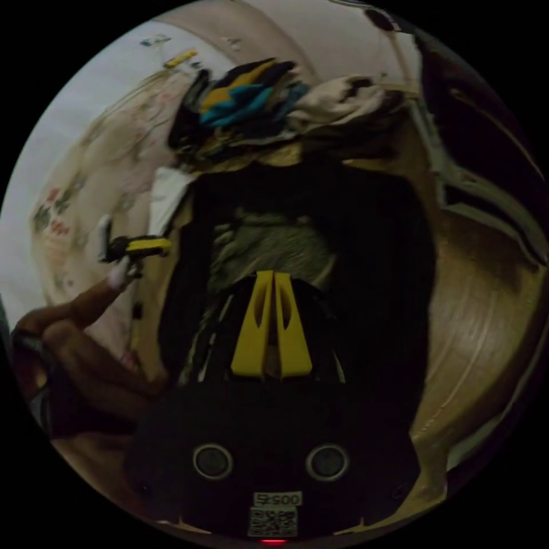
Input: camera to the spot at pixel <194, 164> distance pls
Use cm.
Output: About 98.2 centimetres.
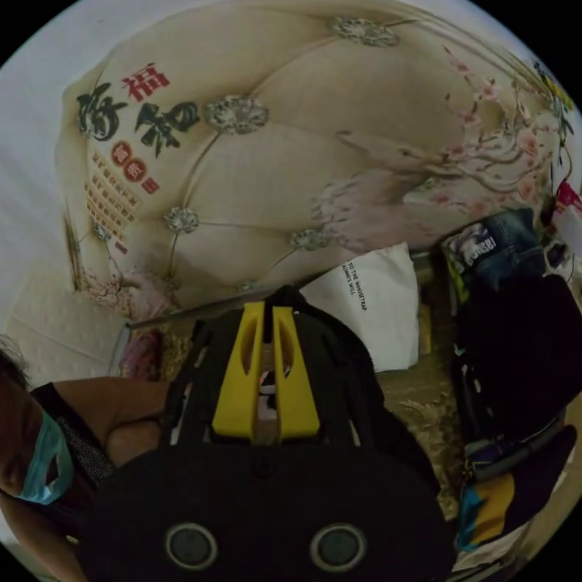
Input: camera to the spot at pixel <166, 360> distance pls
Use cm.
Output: About 116.9 centimetres.
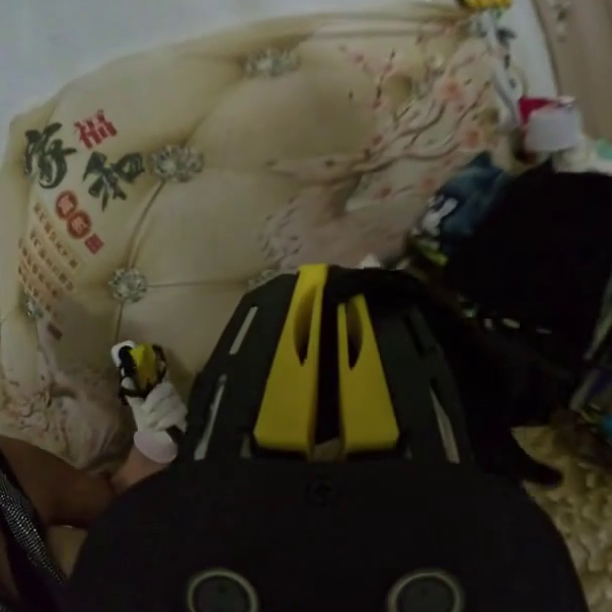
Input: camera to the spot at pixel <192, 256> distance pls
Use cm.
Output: About 79.4 centimetres.
